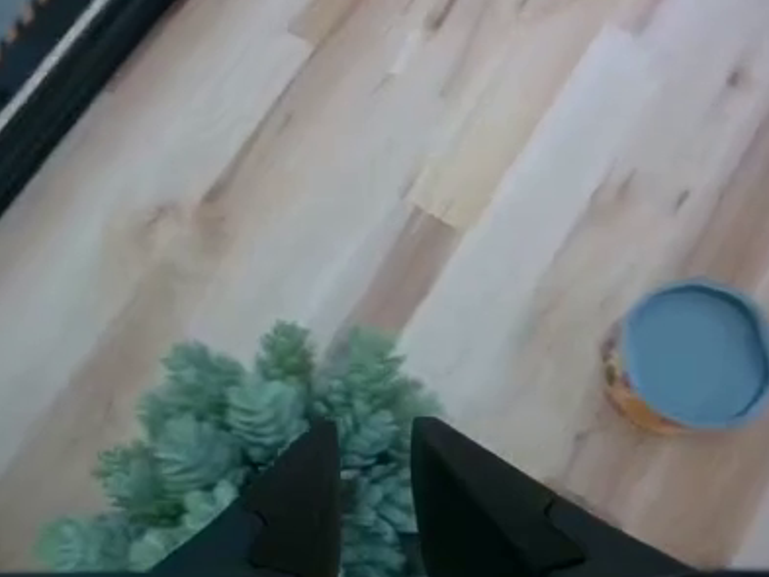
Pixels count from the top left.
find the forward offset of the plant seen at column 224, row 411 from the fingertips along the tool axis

8.0 centimeters

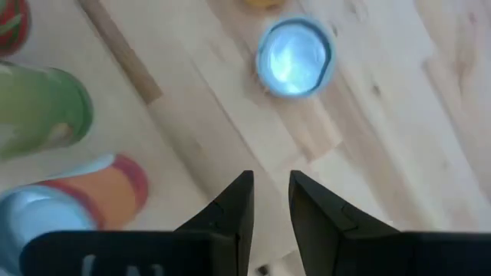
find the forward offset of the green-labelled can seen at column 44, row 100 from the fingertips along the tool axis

6.4 centimeters

